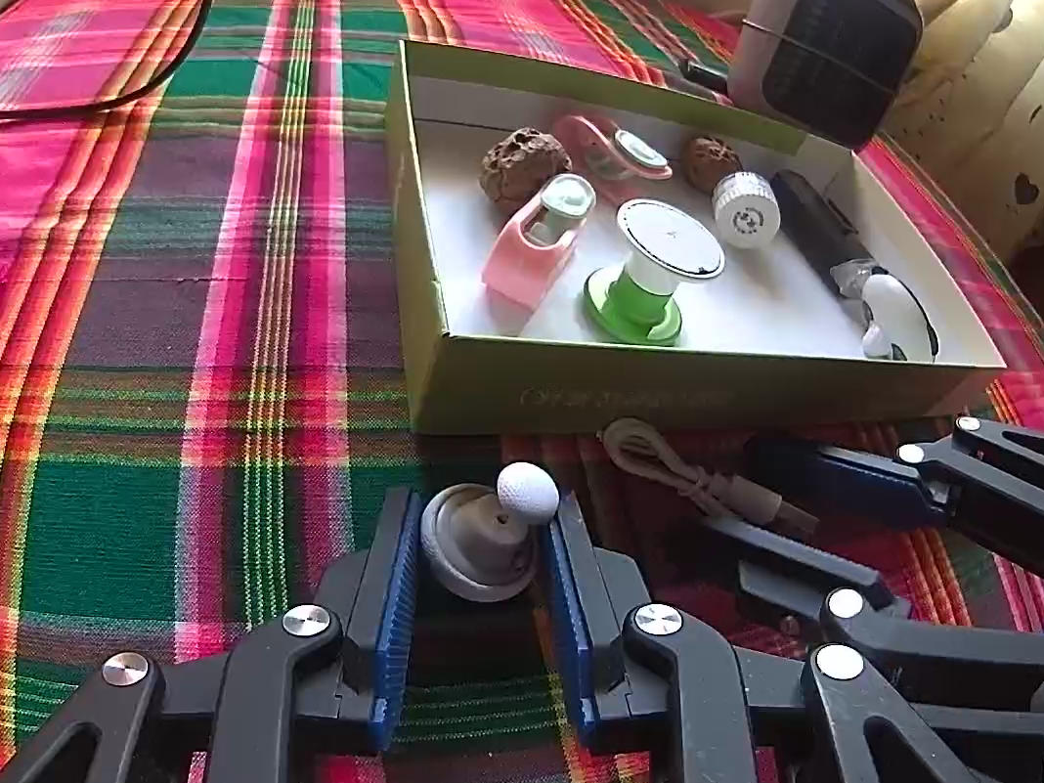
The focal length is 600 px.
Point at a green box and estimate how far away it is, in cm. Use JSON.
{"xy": [474, 377], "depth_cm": 12.3}
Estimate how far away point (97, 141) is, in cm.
18.1
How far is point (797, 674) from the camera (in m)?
0.067
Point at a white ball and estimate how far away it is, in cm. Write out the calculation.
Location: (528, 492)
Edge pixels: (498, 474), (557, 510)
Apparent size = √((557 - 498)² + (510 - 474)²) = 69 px
True size ≈ 1.2 cm
Depth = focal length · true size / apparent size = 600 · 1.2 / 69 = 10.4 cm
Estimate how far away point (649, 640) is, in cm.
7.3
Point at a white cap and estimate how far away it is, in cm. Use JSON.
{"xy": [746, 205], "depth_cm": 21.2}
